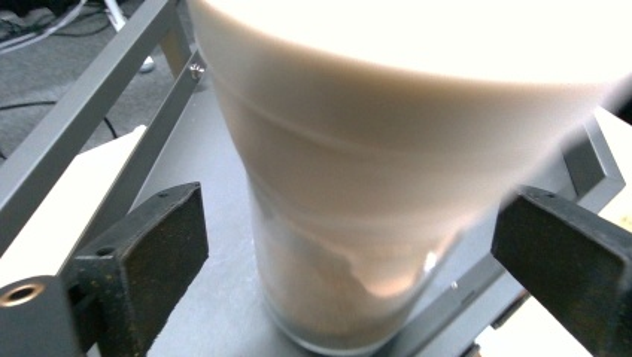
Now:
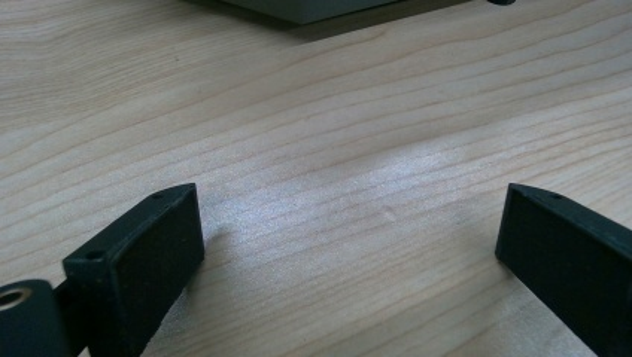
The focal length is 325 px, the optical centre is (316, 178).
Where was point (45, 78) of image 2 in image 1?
out of view
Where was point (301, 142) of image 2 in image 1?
out of view
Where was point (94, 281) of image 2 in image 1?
on the gripper
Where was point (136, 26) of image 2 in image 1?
out of view
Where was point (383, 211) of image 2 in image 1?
out of view
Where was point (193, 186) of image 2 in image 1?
on the gripper
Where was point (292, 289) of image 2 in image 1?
out of view
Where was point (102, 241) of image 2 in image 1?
on the gripper
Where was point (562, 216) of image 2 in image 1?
on the gripper
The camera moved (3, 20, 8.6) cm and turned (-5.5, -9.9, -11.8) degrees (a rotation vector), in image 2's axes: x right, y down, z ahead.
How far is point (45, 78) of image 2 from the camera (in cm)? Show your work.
In image 1: out of view, so can't triangulate
Estimated depth ≈ 13.3 cm
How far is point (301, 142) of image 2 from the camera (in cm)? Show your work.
In image 1: out of view, so can't triangulate
Estimated depth ≈ 12.0 cm
